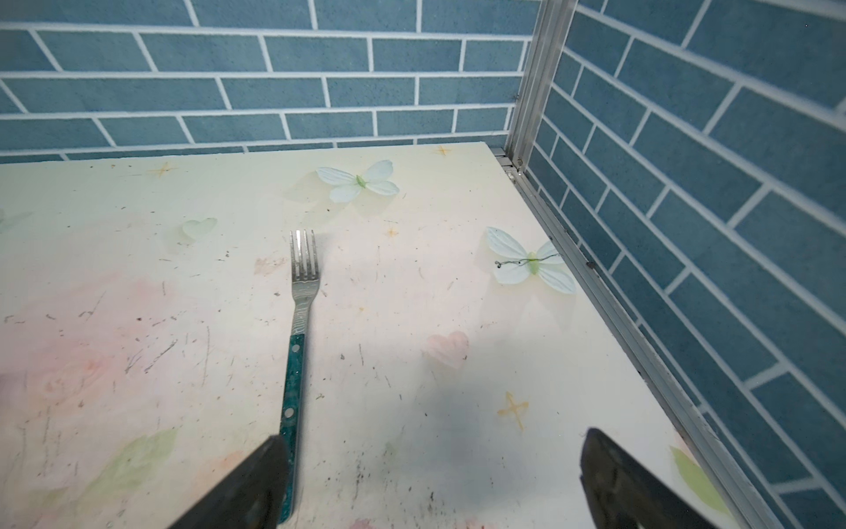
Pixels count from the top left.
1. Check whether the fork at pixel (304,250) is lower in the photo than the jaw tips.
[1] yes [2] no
2
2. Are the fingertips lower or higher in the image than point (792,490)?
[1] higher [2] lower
1
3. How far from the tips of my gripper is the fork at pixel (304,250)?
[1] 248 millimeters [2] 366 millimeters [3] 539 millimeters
1
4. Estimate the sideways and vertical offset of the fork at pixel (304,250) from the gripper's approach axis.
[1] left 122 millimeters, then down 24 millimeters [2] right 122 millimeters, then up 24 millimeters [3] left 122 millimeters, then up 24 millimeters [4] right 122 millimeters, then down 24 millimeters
1
